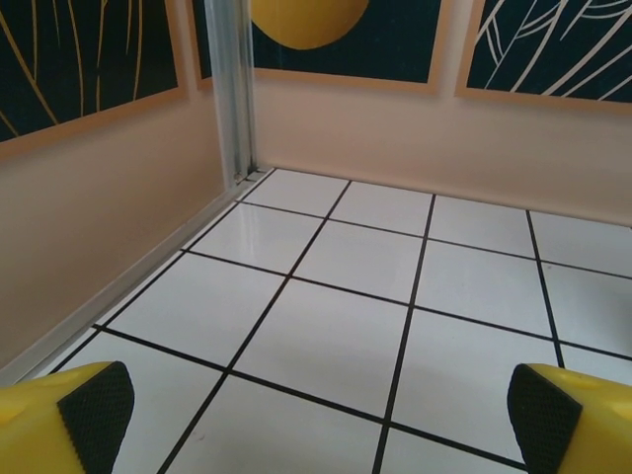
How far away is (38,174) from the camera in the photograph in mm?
283

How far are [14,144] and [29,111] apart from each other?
0.088 ft

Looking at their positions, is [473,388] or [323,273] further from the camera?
[323,273]

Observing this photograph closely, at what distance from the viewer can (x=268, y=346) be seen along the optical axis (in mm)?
261

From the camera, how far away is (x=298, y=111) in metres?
0.50

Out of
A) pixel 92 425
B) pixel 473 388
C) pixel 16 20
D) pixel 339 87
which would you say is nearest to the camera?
pixel 92 425

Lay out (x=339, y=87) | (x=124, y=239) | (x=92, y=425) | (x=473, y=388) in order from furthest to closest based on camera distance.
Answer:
(x=339, y=87)
(x=124, y=239)
(x=473, y=388)
(x=92, y=425)

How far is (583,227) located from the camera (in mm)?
398

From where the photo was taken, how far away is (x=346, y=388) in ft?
0.77

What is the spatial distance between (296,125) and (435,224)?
0.23 metres

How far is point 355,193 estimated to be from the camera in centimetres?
45.4

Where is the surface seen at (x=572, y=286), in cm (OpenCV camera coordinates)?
(21.2, 3.9, 31.8)

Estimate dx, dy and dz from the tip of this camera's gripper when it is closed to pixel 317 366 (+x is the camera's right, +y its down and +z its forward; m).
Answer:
(0.001, 0.047, 0.154)

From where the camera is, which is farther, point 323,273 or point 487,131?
point 487,131

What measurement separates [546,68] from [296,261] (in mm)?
316

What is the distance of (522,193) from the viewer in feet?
1.49

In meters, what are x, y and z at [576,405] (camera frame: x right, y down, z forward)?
(0.048, 0.030, 0.070)

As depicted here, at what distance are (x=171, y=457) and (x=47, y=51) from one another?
0.29 metres

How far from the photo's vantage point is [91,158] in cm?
32.5

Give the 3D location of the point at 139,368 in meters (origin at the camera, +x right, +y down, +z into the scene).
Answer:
(-0.109, 0.081, 0.243)

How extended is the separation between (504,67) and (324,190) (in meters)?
0.23

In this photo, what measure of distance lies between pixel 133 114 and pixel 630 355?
0.44 meters

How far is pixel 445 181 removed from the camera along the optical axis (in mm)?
478

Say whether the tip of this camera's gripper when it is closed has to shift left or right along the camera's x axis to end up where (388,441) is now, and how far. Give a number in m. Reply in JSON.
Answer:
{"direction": "right", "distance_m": 0.038}

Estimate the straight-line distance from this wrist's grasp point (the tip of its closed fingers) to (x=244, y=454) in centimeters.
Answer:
13.6

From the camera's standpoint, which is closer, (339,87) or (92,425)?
(92,425)

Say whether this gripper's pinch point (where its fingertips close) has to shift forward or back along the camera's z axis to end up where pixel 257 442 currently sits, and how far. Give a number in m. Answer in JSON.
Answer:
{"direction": "forward", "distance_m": 0.112}
